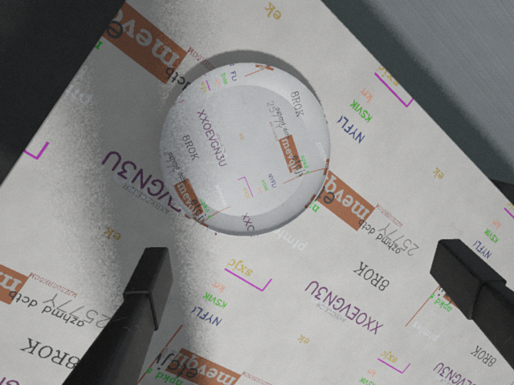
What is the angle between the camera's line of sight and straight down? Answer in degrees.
roughly 20°
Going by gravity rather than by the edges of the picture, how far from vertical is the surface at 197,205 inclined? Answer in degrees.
roughly 60°
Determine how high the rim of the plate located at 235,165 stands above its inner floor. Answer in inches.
roughly 0.7 inches
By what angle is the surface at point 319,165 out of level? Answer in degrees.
roughly 36°
